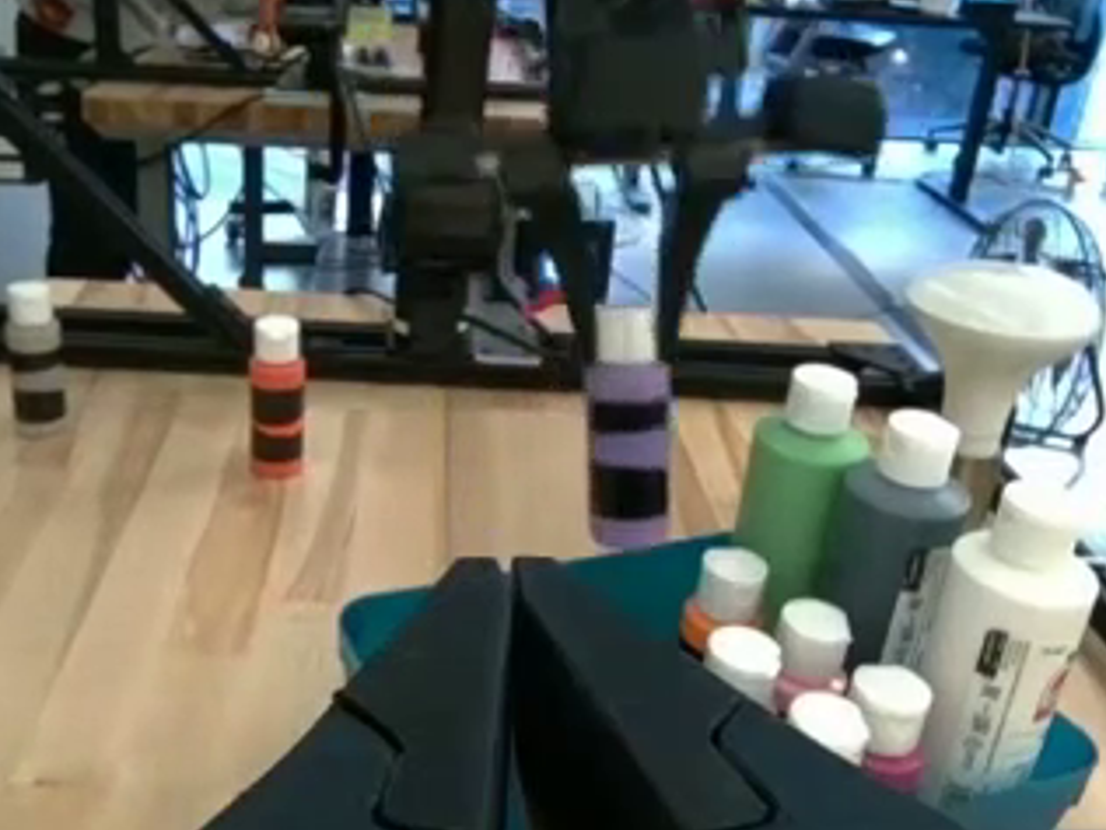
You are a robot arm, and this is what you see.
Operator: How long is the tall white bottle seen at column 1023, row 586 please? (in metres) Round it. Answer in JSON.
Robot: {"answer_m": 0.12}
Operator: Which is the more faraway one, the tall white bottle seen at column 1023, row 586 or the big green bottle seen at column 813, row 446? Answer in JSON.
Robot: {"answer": "big green bottle"}
